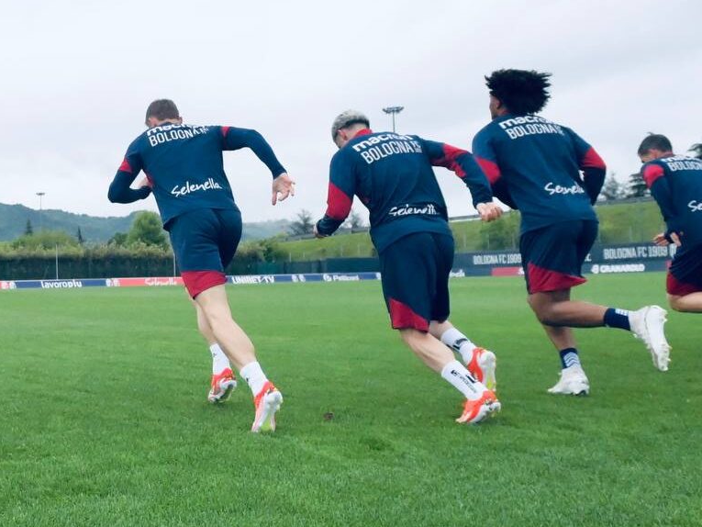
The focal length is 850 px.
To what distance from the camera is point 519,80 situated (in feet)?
19.7

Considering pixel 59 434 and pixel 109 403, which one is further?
pixel 109 403

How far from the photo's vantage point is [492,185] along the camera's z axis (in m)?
5.74

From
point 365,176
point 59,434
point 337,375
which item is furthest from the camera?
point 337,375

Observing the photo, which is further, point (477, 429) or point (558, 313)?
point (558, 313)

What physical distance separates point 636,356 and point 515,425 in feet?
12.3

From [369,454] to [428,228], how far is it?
63.8 inches

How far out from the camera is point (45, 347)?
9311mm

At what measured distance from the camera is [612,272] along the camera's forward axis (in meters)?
53.5

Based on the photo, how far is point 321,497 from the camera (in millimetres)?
3124

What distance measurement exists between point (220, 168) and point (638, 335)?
9.39 ft

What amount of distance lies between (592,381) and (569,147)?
1.76m

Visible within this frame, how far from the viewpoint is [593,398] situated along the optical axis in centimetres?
551

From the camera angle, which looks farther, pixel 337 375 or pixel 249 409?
pixel 337 375

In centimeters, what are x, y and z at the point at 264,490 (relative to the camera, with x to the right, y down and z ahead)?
(-33, 86, 321)

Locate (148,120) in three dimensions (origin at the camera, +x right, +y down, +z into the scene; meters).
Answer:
(-1.34, -0.94, 5.54)

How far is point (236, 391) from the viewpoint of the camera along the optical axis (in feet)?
20.1

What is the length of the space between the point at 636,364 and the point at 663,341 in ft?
6.75

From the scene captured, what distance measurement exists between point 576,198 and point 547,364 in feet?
7.19

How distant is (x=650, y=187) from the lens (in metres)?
7.23

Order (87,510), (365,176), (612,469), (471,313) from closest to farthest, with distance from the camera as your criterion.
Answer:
(87,510), (612,469), (365,176), (471,313)

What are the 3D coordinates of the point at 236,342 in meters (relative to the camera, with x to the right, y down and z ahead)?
(-0.67, 0.46, 4.92)

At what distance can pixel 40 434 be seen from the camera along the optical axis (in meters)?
4.24
